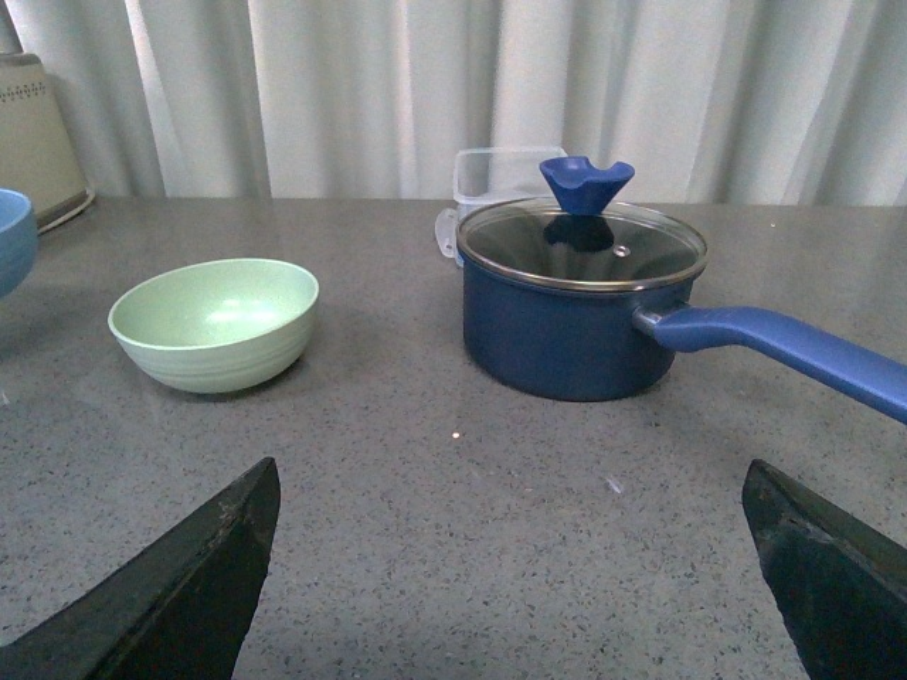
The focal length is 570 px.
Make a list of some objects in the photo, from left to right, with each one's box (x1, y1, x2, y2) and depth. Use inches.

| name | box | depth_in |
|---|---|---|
| blue cup | [0, 188, 38, 298] | 15.0 |
| beige container | [0, 54, 94, 230] | 26.1 |
| white curtain | [7, 0, 907, 205] | 27.6 |
| light green bowl | [108, 259, 319, 394] | 17.4 |
| clear plastic container | [435, 146, 567, 266] | 29.5 |
| dark blue pot | [463, 255, 693, 401] | 13.9 |

